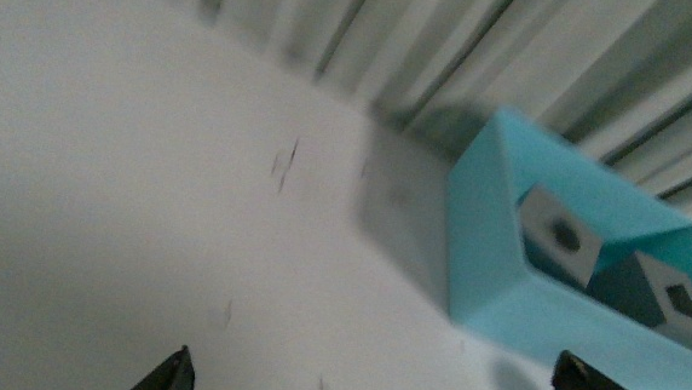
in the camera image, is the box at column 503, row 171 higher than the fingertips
yes
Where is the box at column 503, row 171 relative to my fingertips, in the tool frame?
16.4 centimeters to the right, then 8.8 centimeters down, then 34.9 centimeters forward
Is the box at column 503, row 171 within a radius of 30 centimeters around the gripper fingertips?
no
